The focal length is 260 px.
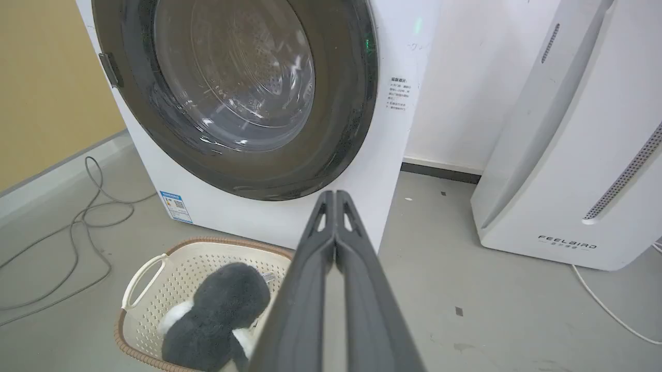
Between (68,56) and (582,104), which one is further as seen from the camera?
(68,56)

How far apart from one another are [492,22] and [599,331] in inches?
32.16

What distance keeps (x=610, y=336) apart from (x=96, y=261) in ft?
4.24

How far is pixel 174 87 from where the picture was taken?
48.6 centimetres

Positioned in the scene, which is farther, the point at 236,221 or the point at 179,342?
the point at 236,221

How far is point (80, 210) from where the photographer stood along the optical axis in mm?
808

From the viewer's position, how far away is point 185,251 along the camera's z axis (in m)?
0.54

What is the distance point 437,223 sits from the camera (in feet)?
2.70

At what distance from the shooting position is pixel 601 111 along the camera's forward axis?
439mm

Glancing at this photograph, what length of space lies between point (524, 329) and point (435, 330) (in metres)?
0.21

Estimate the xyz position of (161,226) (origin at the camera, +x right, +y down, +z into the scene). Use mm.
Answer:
(-517, 131, 768)

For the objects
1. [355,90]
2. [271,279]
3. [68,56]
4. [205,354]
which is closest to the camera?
[355,90]

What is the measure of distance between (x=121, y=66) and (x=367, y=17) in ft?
1.44

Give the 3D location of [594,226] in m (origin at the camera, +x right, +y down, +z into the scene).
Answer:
(0.630, 0.104, 0.582)

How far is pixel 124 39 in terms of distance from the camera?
0.41 metres

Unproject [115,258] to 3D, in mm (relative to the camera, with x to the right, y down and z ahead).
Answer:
(-587, 204, 672)

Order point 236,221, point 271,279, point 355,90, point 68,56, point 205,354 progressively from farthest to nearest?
point 68,56 > point 236,221 > point 271,279 > point 205,354 > point 355,90

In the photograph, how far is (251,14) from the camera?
15.63 inches

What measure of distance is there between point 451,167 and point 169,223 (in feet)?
3.26

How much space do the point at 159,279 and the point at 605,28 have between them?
90.4cm

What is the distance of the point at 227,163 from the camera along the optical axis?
19.85 inches

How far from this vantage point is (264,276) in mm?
551

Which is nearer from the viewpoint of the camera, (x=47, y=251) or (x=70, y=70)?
(x=47, y=251)
